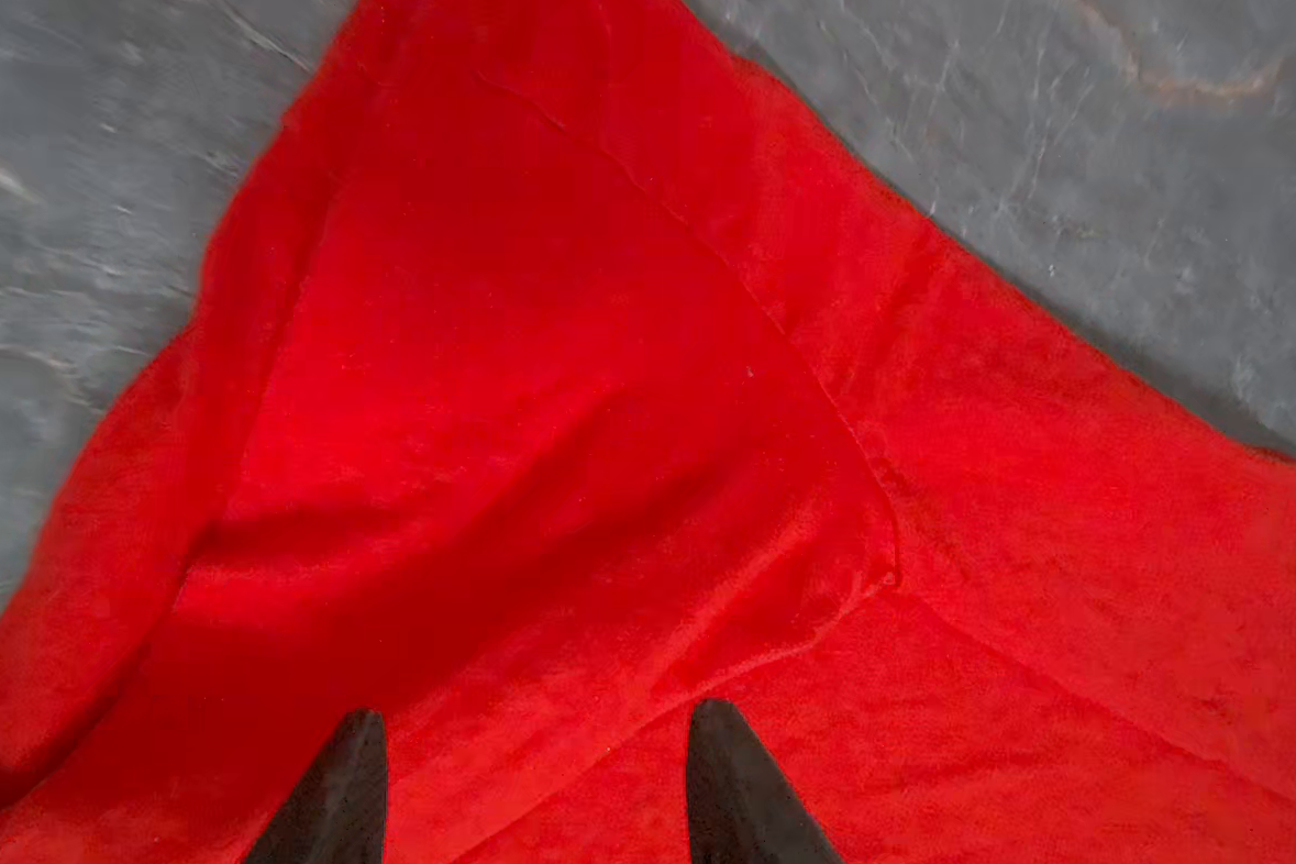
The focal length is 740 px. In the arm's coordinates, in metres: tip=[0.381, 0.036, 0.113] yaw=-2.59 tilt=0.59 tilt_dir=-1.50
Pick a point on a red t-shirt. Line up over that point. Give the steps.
Red t-shirt: at (571, 395)
Going straight down, the gripper lands at: (420, 583)
Gap right in the image ≈ 0.039 m
Gap up in the image ≈ 0.043 m
Image right, in the arm's axes = (cos(yaw), sin(yaw)) = (cos(-2.59), sin(-2.59)) = (-0.852, -0.524)
Image up, in the arm's axes = (-sin(yaw), cos(yaw)) = (0.524, -0.852)
Move = gap right × image right + gap up × image up = 0.039 × (-0.852, -0.524) + 0.043 × (0.524, -0.852) = (-0.011, -0.057) m
Goal = tip + move = (0.381, 0.036) + (-0.011, -0.057) = (0.370, -0.021) m
Distance to move = √((-0.011)² + (-0.057)²) = 0.058 m
Lined up before the move (within 0.02 m)? 0.058 ≥ 0.02, so no
